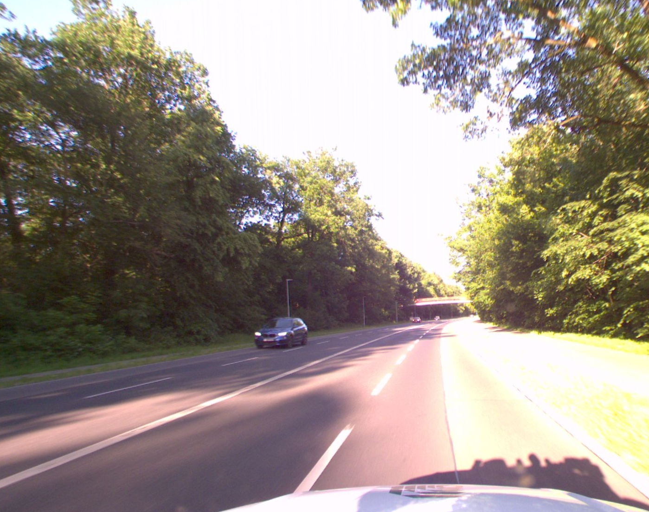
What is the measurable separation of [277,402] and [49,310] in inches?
727

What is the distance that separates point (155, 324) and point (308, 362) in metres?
16.3

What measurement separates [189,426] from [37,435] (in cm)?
195

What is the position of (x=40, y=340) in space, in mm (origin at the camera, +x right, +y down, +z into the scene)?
(-11156, 3535, 20813)

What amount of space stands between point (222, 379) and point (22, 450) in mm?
6167

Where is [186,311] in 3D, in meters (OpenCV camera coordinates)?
(-8.43, 3.63, 31.03)

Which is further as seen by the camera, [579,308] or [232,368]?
[579,308]

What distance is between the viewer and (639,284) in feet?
49.4

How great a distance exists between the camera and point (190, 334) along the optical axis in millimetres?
31489

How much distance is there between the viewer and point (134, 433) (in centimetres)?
660

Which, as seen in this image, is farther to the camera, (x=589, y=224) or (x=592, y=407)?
(x=589, y=224)

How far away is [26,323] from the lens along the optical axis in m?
21.3

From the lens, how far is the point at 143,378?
13.2 meters

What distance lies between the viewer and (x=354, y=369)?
13028 millimetres

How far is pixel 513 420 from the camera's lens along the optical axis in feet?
19.1

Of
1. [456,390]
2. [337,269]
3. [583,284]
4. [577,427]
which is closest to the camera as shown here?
[577,427]

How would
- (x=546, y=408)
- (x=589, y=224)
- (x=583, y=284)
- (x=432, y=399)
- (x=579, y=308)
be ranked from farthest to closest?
1. (x=579, y=308)
2. (x=583, y=284)
3. (x=589, y=224)
4. (x=432, y=399)
5. (x=546, y=408)

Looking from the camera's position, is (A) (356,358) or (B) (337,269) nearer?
(A) (356,358)

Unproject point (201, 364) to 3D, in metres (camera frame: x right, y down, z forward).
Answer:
(-4.06, 3.74, 16.32)

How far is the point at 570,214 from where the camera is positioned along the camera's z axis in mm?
17775

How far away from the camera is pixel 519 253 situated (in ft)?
86.9

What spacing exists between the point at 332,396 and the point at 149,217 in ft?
63.4

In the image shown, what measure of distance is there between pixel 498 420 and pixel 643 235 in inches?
383
